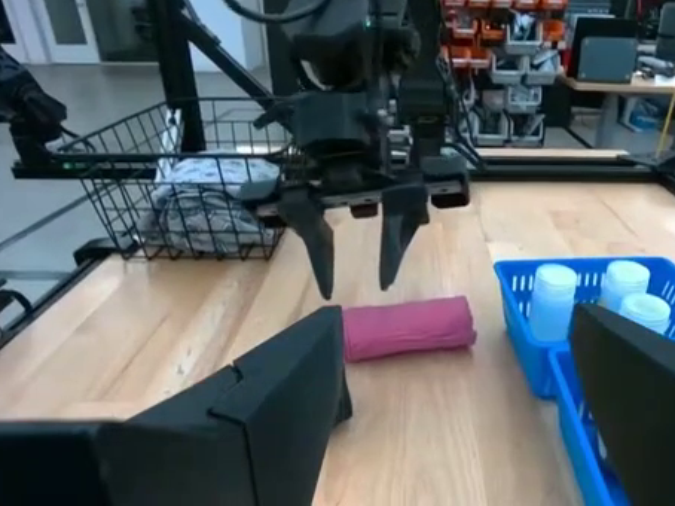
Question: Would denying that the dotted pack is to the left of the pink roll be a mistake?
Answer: yes

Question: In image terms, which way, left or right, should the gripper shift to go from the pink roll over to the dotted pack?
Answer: left

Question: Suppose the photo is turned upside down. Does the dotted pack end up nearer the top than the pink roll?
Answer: no

